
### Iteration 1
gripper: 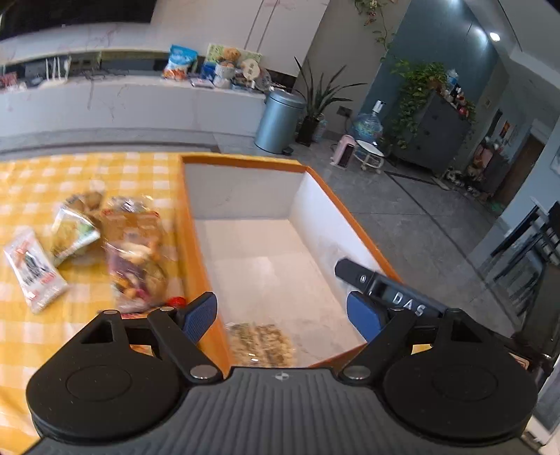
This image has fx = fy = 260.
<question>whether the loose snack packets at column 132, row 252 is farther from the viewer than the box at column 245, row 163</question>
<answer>No.</answer>
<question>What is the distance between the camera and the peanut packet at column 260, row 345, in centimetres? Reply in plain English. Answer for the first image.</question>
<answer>The peanut packet at column 260, row 345 lies at roughly 25.8 cm from the camera.</answer>

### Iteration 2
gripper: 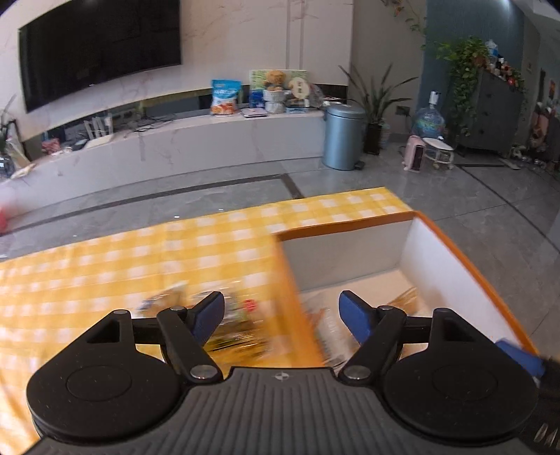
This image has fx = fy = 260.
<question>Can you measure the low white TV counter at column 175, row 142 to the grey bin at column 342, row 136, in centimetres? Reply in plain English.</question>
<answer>Straight-line distance, the low white TV counter at column 175, row 142 to the grey bin at column 342, row 136: 97.2 cm.</answer>
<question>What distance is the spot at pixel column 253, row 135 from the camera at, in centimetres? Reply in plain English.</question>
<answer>The photo places the spot at pixel column 253, row 135 at a depth of 148.3 cm.</answer>

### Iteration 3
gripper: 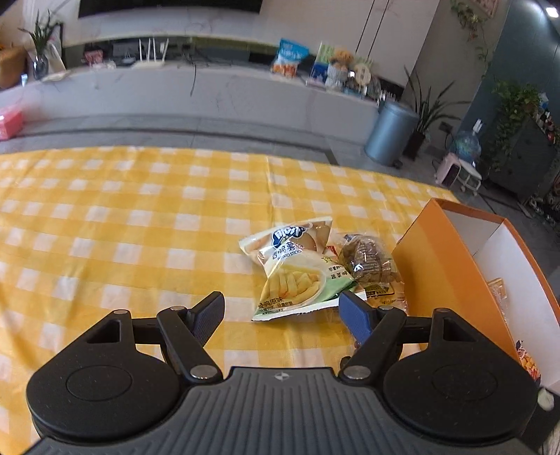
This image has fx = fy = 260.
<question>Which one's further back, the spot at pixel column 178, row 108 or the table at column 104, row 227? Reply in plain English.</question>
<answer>Between the spot at pixel column 178, row 108 and the table at column 104, row 227, the greater distance from the camera belongs to the spot at pixel column 178, row 108.</answer>

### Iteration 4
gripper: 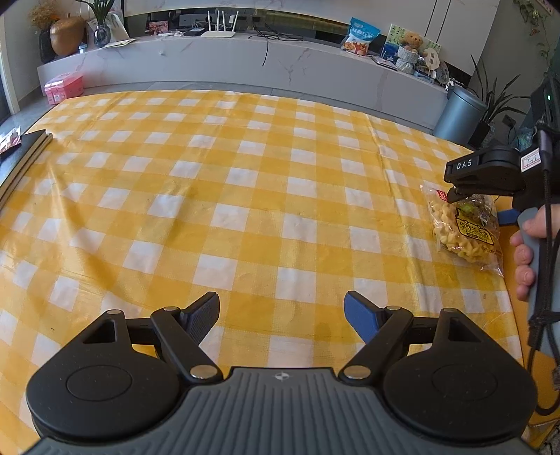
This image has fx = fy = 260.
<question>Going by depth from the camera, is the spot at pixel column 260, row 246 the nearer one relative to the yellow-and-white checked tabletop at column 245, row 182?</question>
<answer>Yes.</answer>
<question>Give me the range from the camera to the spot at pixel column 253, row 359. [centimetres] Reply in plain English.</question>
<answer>The distance from the camera to the spot at pixel column 253, row 359 is 15.5 cm.</answer>
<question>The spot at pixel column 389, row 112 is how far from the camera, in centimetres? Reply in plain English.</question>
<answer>The spot at pixel column 389, row 112 lies at roughly 139.6 cm from the camera.</answer>

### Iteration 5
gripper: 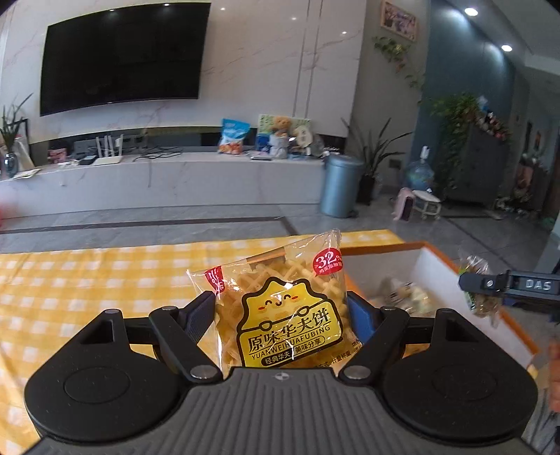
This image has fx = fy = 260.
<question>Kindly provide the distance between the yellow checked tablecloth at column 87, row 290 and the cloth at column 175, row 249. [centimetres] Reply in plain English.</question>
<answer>As the crow flies, the yellow checked tablecloth at column 87, row 290 to the cloth at column 175, row 249 is 19.8 cm.</answer>

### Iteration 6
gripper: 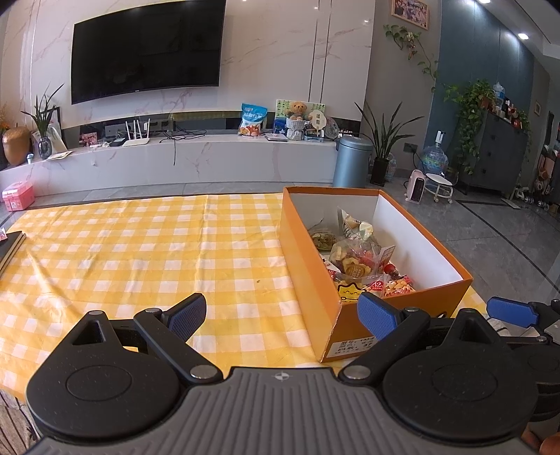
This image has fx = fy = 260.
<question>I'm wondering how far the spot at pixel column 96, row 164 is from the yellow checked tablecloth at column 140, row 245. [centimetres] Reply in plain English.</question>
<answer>The direct distance between the yellow checked tablecloth at column 140, row 245 and the spot at pixel column 96, row 164 works out to 153.1 cm.</answer>
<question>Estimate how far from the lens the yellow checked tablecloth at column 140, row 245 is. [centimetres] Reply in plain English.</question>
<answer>From the viewpoint of this photo, the yellow checked tablecloth at column 140, row 245 is 45.8 cm away.</answer>
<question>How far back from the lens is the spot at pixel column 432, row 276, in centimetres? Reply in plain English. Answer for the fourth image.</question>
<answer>The scene depth at the spot at pixel column 432, row 276 is 21.6 cm.</answer>
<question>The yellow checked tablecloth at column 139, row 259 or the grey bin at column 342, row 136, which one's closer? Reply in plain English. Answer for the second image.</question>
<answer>Of the grey bin at column 342, row 136 and the yellow checked tablecloth at column 139, row 259, the one in front from the camera's view is the yellow checked tablecloth.</answer>
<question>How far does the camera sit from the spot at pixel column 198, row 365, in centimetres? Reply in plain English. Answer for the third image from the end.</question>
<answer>From the lens, the spot at pixel column 198, row 365 is about 6.2 cm away.</answer>
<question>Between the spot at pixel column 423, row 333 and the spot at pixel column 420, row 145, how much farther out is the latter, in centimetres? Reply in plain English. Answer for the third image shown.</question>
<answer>The depth gap between the spot at pixel column 423, row 333 and the farther spot at pixel column 420, row 145 is 159.2 cm.</answer>
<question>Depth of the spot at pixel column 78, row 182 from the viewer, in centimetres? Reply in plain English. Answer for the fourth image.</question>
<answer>The range from the camera to the spot at pixel column 78, row 182 is 22.4 cm.</answer>
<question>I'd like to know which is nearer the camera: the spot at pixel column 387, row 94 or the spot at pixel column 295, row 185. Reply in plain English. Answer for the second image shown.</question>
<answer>In the depth comparison of the spot at pixel column 387, row 94 and the spot at pixel column 295, row 185, the closer one is the spot at pixel column 295, row 185.</answer>
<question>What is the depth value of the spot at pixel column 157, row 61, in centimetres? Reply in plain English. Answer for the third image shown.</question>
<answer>The camera's distance to the spot at pixel column 157, row 61 comes out to 118.2 cm.</answer>
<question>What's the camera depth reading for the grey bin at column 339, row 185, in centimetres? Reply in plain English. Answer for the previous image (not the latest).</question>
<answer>The grey bin at column 339, row 185 lies at roughly 162.1 cm from the camera.</answer>
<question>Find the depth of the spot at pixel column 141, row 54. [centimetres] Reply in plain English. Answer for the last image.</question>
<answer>As far as I can tell, the spot at pixel column 141, row 54 is 129.3 cm from the camera.</answer>
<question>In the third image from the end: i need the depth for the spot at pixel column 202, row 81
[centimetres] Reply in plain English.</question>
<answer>The scene depth at the spot at pixel column 202, row 81 is 132.9 cm.</answer>
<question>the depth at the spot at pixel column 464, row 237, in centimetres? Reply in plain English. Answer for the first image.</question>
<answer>The z-distance from the camera to the spot at pixel column 464, row 237 is 186.9 cm.</answer>
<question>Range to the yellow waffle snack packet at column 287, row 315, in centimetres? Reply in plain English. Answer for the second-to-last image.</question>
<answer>The distance between the lens and the yellow waffle snack packet at column 287, row 315 is 12.3 cm.</answer>
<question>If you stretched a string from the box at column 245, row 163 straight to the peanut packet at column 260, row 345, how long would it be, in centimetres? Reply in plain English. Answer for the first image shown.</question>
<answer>The box at column 245, row 163 and the peanut packet at column 260, row 345 sit about 24.0 cm from each other.</answer>
